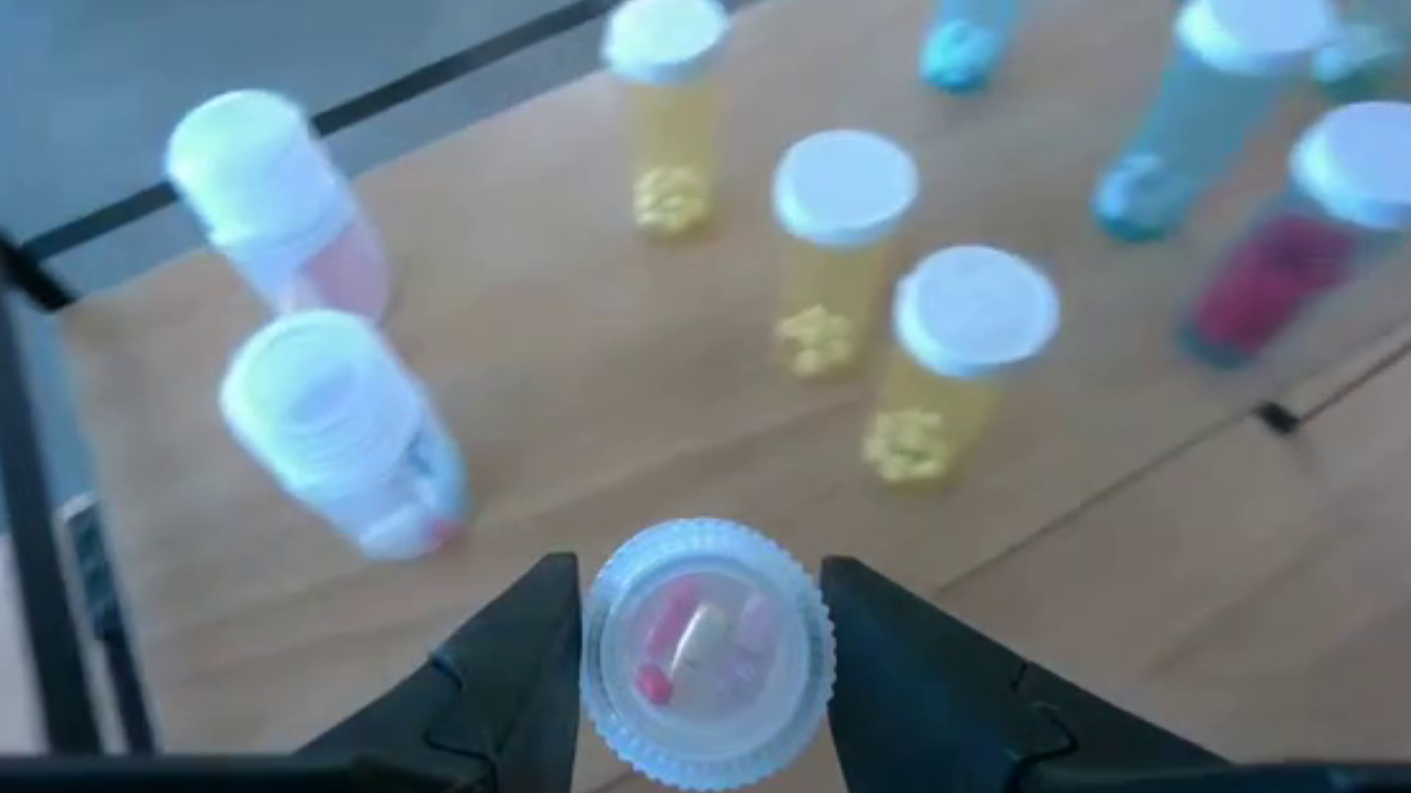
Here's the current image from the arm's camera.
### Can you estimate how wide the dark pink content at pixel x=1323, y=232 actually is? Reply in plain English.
The span of the dark pink content at pixel x=1323, y=232 from edge to edge is 2.1 centimetres.

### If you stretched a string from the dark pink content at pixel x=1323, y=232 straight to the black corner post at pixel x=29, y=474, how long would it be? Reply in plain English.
The 3D distance between the dark pink content at pixel x=1323, y=232 and the black corner post at pixel x=29, y=474 comes to 28.6 centimetres.

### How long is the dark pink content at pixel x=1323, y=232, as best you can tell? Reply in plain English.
Lengthwise, the dark pink content at pixel x=1323, y=232 comes in at around 4.2 centimetres.

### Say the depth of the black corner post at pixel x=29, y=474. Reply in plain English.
The camera is separated from the black corner post at pixel x=29, y=474 by 18.2 centimetres.

